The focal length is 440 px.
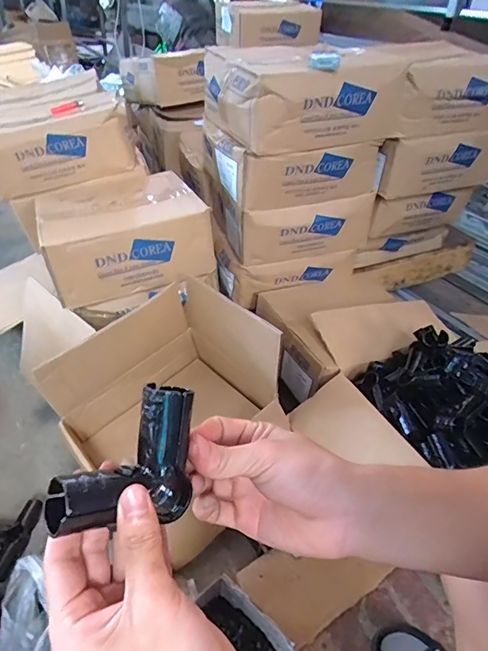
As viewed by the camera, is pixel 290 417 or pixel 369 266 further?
pixel 369 266

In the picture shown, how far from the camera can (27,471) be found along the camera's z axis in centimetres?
88.6

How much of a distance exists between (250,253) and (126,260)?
0.880 ft

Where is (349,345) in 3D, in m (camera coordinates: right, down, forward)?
(0.213, 0.041, 0.892)

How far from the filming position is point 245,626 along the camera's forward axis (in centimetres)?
63.9

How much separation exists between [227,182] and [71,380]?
1.668 ft

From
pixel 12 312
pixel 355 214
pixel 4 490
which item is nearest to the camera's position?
pixel 4 490

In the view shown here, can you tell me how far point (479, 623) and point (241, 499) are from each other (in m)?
0.224

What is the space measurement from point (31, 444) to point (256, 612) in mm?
589

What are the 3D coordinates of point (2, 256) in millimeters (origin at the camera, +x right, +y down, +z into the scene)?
(-856, -245, 1569)

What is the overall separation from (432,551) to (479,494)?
5.3cm

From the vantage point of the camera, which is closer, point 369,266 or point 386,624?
point 386,624

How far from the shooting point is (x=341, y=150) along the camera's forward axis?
899mm

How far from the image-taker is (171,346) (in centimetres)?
96.4

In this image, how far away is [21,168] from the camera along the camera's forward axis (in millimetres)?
980

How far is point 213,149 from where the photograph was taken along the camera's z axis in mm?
960

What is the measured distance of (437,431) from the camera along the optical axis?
675 mm

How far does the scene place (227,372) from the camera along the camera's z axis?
923mm

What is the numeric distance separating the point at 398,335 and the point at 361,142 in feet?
1.316

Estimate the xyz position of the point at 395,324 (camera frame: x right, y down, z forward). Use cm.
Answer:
(31.8, -0.2, 92.5)

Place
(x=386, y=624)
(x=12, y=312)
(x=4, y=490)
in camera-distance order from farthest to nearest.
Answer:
(x=12, y=312) > (x=4, y=490) > (x=386, y=624)

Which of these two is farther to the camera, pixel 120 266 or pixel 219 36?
pixel 219 36

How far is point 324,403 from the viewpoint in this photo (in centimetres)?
77.3
